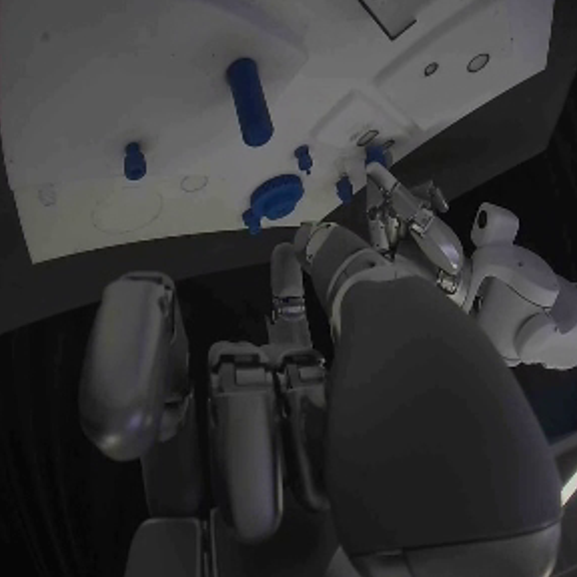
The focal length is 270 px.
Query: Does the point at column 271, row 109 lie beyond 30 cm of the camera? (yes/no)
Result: No.
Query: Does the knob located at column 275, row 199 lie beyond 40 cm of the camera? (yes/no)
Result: No.
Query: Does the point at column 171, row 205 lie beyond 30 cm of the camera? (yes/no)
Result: No.
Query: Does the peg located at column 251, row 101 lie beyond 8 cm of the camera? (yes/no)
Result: Yes.
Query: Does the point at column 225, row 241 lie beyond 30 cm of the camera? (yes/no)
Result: Yes.
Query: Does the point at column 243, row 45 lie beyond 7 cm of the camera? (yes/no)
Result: Yes.
